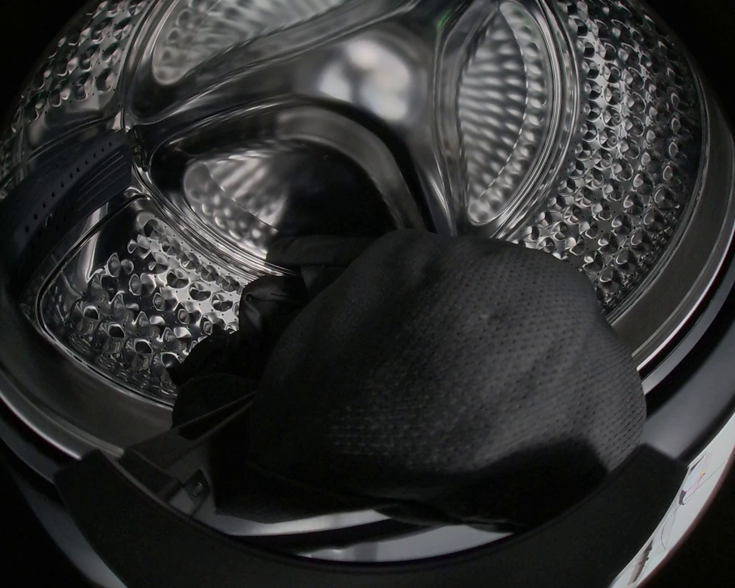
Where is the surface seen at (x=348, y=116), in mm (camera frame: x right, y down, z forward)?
(-14, -138, 122)

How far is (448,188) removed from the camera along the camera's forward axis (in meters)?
0.19

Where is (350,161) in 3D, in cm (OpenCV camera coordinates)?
(-1.4, -11.8, 15.7)

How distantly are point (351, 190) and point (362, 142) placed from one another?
4.8cm

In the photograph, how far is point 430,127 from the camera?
135 mm

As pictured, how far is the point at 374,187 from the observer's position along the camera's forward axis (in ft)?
0.59

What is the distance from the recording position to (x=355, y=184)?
0.581 feet

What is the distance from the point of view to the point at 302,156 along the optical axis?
151 millimetres

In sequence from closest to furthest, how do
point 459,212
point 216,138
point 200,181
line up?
point 216,138
point 200,181
point 459,212

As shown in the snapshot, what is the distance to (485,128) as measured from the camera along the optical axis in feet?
0.48

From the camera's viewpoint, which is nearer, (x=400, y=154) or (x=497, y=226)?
(x=400, y=154)

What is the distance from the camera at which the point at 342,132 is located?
13.5 cm

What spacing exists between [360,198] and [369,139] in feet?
0.20

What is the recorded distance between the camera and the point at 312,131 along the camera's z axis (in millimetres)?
133

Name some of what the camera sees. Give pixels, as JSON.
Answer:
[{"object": "black garment", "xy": [451, 368]}, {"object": "drum", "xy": [612, 153]}]

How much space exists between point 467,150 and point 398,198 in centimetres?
9.0

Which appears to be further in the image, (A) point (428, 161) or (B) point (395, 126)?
(A) point (428, 161)

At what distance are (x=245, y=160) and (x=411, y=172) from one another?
0.16 m
